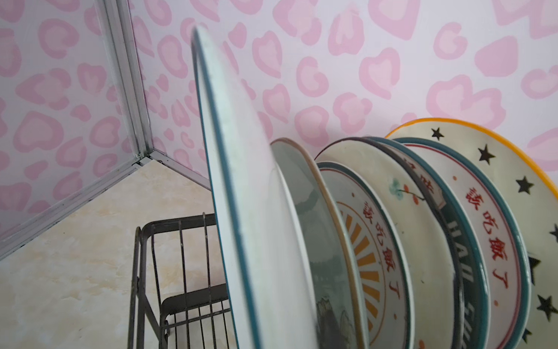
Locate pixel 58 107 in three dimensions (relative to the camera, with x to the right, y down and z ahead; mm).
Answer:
(-397, -112, 509)

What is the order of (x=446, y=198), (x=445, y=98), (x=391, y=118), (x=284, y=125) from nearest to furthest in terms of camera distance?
(x=446, y=198) < (x=445, y=98) < (x=391, y=118) < (x=284, y=125)

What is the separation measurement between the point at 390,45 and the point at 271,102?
0.215m

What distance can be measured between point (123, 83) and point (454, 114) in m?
0.627

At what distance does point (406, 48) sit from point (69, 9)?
0.537 metres

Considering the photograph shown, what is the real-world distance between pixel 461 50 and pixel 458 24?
0.029 metres

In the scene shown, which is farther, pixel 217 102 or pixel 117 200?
pixel 117 200

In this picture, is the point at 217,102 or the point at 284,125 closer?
the point at 217,102

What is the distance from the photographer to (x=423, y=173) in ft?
0.496

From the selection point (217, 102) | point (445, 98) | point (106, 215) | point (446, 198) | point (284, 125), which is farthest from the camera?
point (106, 215)

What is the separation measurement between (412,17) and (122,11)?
1.610 ft

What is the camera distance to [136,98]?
1.973 ft

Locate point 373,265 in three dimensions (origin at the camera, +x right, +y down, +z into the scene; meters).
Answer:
(0.066, 0.060, 0.168)

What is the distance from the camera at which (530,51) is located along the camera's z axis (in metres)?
0.268

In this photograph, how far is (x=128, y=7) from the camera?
50.1 cm

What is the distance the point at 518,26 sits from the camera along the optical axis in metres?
0.264

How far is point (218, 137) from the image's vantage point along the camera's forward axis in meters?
0.077

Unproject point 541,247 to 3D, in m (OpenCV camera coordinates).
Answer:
(0.171, 0.044, 0.144)

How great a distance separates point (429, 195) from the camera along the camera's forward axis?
139 mm

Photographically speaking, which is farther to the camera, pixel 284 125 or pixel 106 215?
pixel 106 215

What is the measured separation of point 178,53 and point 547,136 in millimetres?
601

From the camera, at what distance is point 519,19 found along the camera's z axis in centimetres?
26.1

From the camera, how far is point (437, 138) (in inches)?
8.31
